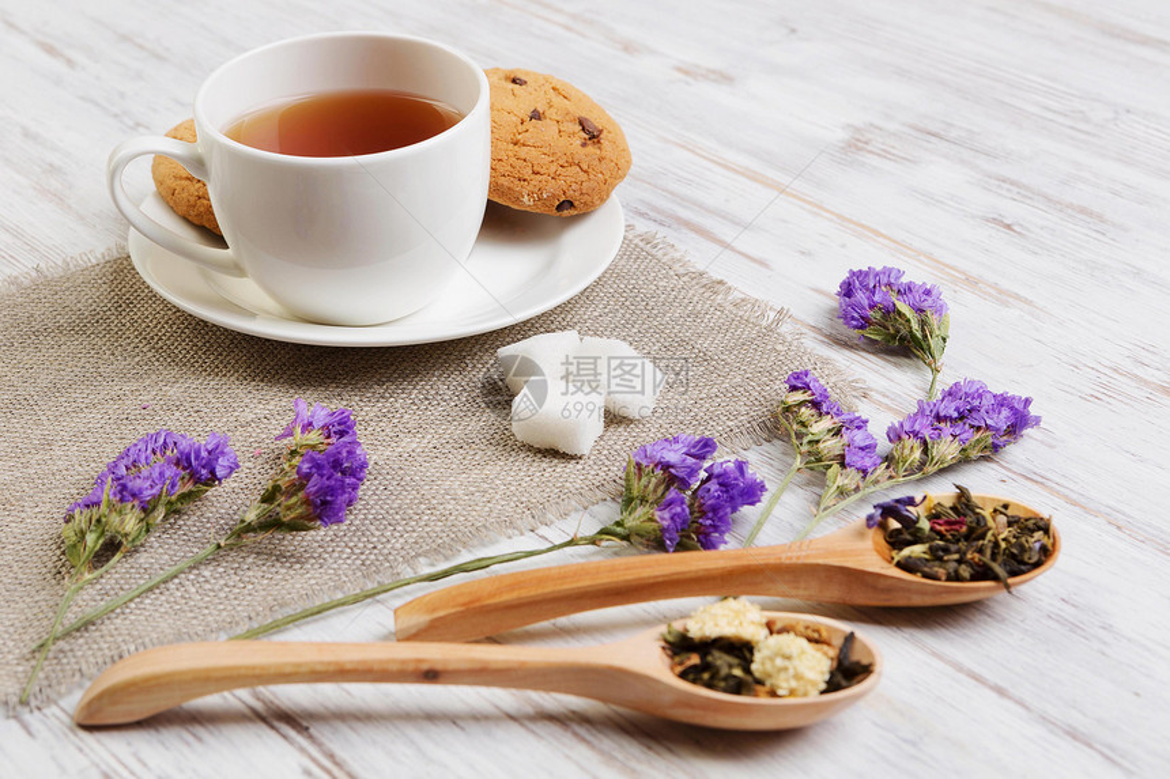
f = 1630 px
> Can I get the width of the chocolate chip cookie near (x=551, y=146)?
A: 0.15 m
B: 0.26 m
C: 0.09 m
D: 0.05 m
D
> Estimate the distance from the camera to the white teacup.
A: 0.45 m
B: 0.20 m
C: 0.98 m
A
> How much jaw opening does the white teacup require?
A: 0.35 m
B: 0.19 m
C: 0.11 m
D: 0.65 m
C
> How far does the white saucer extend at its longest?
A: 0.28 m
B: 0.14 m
B
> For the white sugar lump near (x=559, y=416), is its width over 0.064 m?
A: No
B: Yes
A
